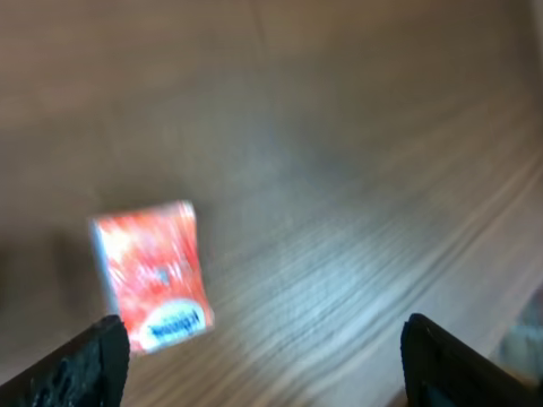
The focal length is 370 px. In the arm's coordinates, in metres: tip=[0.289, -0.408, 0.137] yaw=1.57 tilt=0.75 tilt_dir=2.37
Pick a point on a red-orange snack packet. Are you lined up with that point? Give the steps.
Red-orange snack packet: pixel (145, 237)
Where the gripper would land if it went straight down: (146, 277)
Gap right in the image ≈ -0.001 m
Gap up in the image ≈ 0.021 m
Image right, in the arm's axes = (cos(yaw), sin(yaw)) = (cos(1.57), sin(1.57)) = (0.001, 1.000)
Image up, in the arm's axes = (-sin(yaw), cos(yaw)) = (-1.000, 0.001)
Move = gap right × image right + gap up × image up = -0.001 × (0.001, 1.000) + 0.021 × (-1.000, 0.001) = (-0.021, -0.001) m
Target = tip + move = (0.289, -0.408) + (-0.021, -0.001) = (0.268, -0.409) m
Distance to move = √((-0.021)² + (-0.001)²) = 0.021 m
Lined up (within 0.02 m)? 0.021 ≥ 0.02, so no
